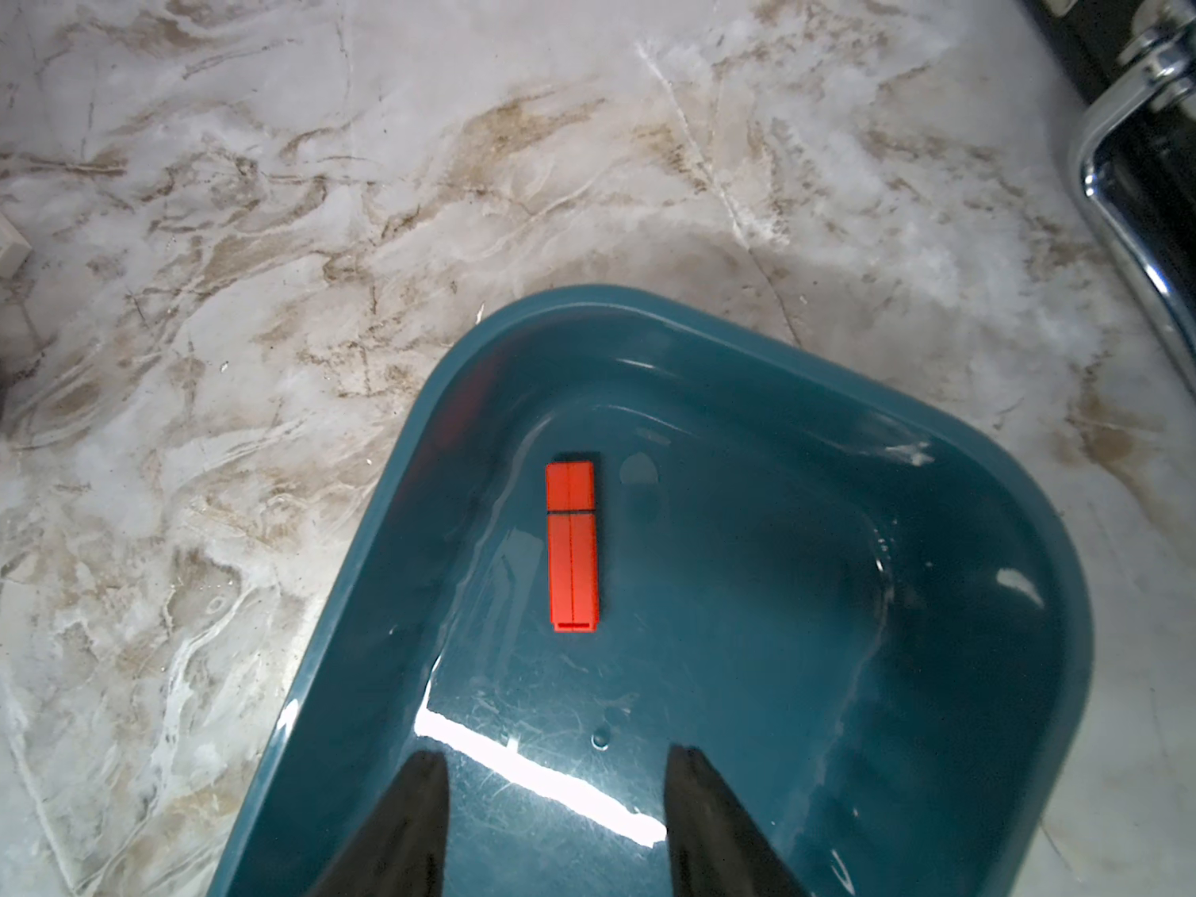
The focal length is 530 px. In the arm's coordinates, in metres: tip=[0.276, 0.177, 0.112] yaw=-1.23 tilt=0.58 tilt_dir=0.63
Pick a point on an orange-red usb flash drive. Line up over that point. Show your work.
Orange-red usb flash drive: pixel (567, 477)
Where the gripper would land: (611, 656)
Error right in the image: about -0.014 m
Error up in the image: about 0.058 m
Image right, in the arm's axes = (cos(yaw), sin(yaw)) = (cos(-1.23), sin(-1.23)) = (0.334, -0.942)
Image up, in the arm's axes = (-sin(yaw), cos(yaw)) = (0.942, 0.334)
Move = error right * image right + error up * image up = -0.014 * (0.334, -0.942) + 0.058 * (0.942, 0.334) = (0.050, 0.033) m
Target = tip + move = (0.276, 0.177) + (0.050, 0.033) = (0.326, 0.210) m
Length of the move = sqrt(0.050^2 + 0.033^2) = 0.060 m
Lined up already (within 0.02 m)? 0.060 >= 0.02, so no
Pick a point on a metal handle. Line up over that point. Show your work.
Metal handle: pixel (1186, 74)
Where the gripper would land: (611, 656)
Error right in the image: about 0.153 m
Error up in the image: about 0.154 m
Image right, in the arm's axes = (cos(yaw), sin(yaw)) = (cos(-1.23), sin(-1.23)) = (0.334, -0.942)
Image up, in the arm's axes = (-sin(yaw), cos(yaw)) = (0.942, 0.334)
Move = error right * image right + error up * image up = 0.153 * (0.334, -0.942) + 0.154 * (0.942, 0.334) = (0.196, -0.093) m
Target = tip + move = (0.276, 0.177) + (0.196, -0.093) = (0.472, 0.084) m
Length of the move = sqrt(0.196^2 + (-0.093)^2) = 0.217 m
Lined up already (within 0.02 m)? 0.217 >= 0.02, so no
